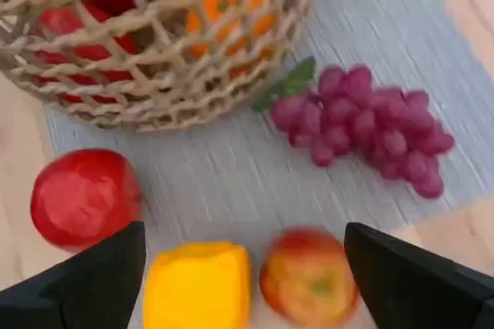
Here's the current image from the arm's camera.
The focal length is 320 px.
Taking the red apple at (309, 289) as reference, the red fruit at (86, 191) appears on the left side in the photo.
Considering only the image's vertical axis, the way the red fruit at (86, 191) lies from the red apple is up.
